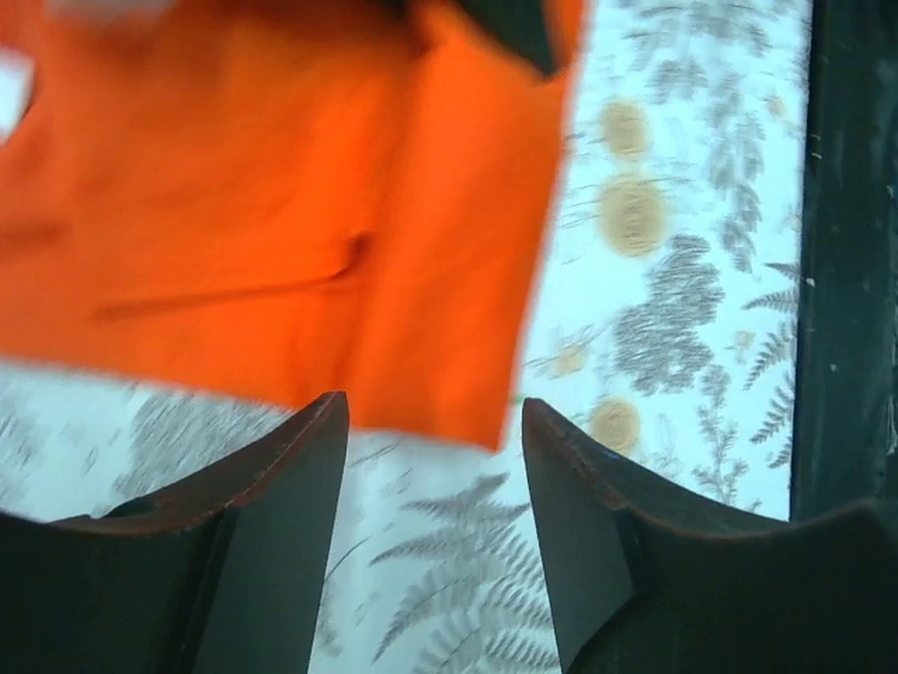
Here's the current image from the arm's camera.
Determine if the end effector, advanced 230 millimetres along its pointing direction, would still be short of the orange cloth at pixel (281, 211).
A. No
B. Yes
A
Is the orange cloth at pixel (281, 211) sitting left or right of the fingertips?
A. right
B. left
B
